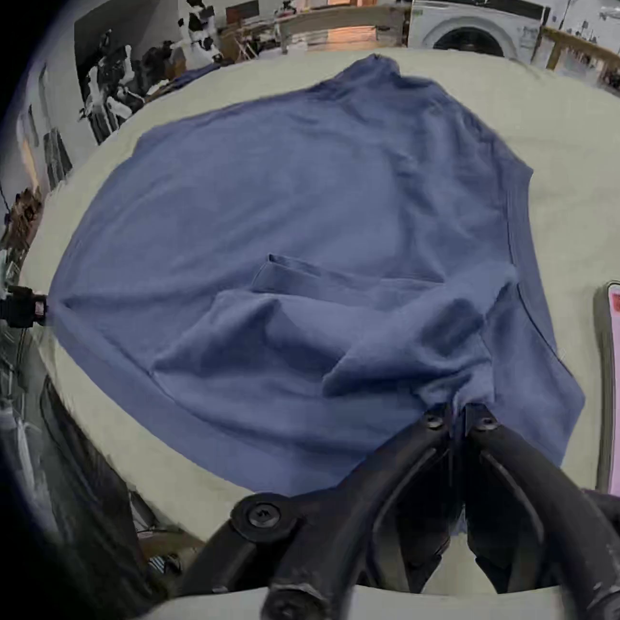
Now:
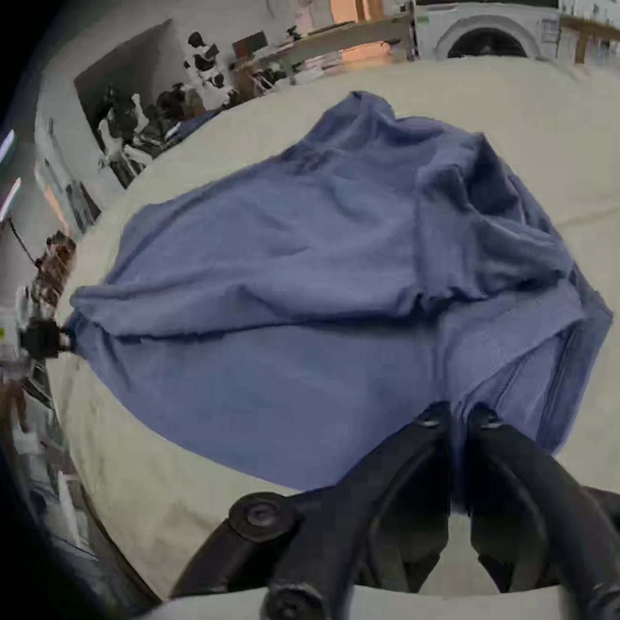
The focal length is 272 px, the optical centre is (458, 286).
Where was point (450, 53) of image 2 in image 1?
[436, 45]
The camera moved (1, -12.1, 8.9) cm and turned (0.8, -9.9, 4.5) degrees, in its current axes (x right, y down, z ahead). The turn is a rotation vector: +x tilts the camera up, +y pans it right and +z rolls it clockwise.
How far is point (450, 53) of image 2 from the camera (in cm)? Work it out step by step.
Match in image 1: (436, 45)
Lens distortion: too large to triangulate
Depth ~ 88.8 cm
